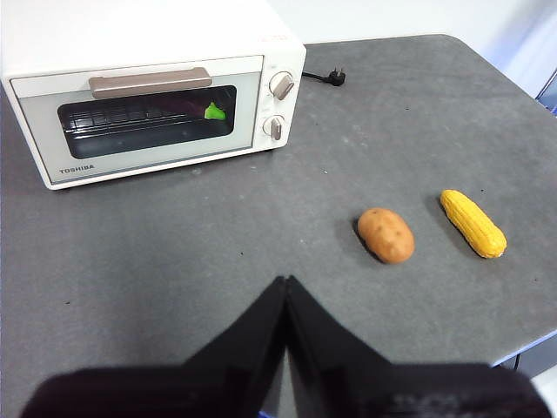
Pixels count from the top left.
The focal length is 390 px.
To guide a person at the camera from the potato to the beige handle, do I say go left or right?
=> left
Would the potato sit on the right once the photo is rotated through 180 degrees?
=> no
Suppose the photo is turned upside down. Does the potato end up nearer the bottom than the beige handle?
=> no
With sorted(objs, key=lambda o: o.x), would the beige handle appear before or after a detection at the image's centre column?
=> before
